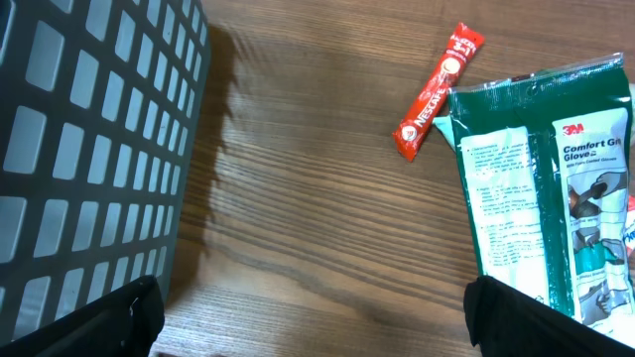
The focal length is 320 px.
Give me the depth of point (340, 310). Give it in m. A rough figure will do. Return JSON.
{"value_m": 0.32}
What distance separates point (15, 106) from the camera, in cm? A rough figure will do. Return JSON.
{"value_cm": 12}
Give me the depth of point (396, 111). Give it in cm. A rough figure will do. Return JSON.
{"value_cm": 34}
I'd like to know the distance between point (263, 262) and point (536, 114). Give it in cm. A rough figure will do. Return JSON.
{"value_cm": 29}
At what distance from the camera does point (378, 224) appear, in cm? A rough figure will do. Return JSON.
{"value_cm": 33}
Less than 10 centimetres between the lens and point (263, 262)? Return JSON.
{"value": false}
